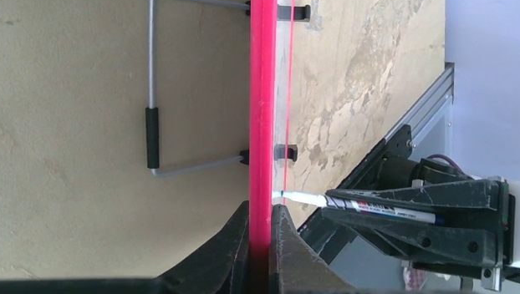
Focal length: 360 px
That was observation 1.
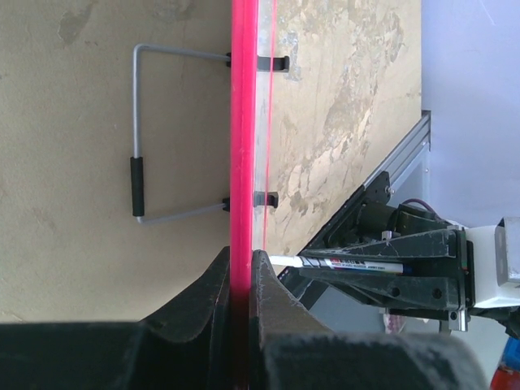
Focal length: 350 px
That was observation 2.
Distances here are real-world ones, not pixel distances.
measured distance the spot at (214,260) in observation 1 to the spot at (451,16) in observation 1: 736 mm
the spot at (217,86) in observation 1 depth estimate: 347 mm
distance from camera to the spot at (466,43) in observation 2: 610 mm
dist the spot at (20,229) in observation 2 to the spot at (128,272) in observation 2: 101 mm
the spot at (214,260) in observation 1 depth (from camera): 87 mm
